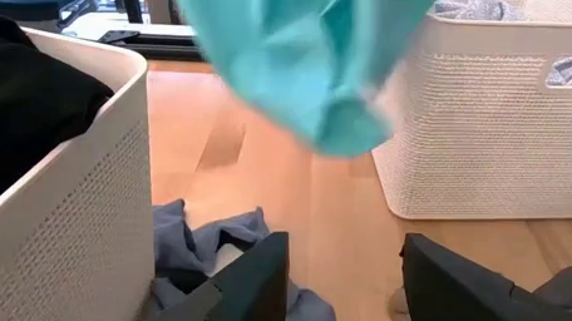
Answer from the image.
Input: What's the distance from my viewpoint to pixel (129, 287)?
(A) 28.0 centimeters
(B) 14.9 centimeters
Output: (A) 28.0 centimeters
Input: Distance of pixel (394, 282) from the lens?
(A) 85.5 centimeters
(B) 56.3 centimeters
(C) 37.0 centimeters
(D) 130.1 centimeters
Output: (C) 37.0 centimeters
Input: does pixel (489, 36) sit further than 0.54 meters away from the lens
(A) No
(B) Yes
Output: (A) No
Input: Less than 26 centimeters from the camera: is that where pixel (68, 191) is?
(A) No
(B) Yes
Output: (B) Yes
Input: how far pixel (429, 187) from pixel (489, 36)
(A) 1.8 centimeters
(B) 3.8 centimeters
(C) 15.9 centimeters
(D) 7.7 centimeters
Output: (C) 15.9 centimeters
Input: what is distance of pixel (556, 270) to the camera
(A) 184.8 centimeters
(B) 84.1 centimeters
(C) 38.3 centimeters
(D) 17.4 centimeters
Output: (C) 38.3 centimeters
